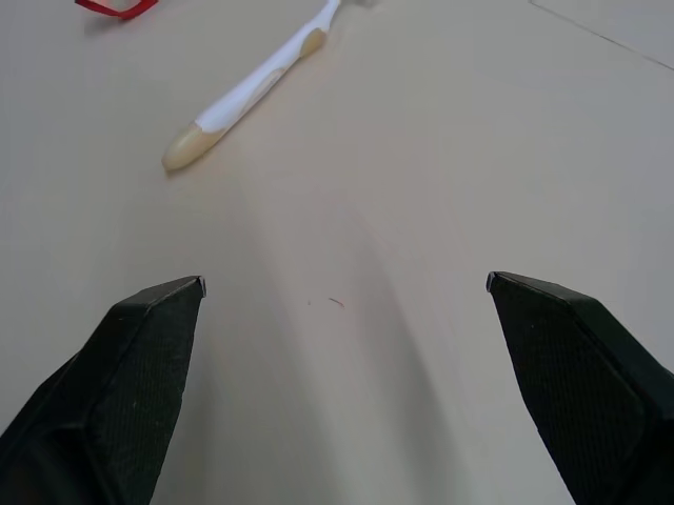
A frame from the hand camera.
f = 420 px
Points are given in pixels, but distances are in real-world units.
[request] The point at (343, 324) from the point at (100, 29), distance? No need to be exact.
[reply] 254 mm
[request] Say which is nearer to the lens: the point at (244, 243) or the point at (100, 29).
[reply] the point at (244, 243)
[request] Distance of the point at (315, 287) from the lens? No need to be exact.
[reply] 171 mm
[request] Quick one: depth of the point at (149, 476)? No need to be exact.
[reply] 68 mm
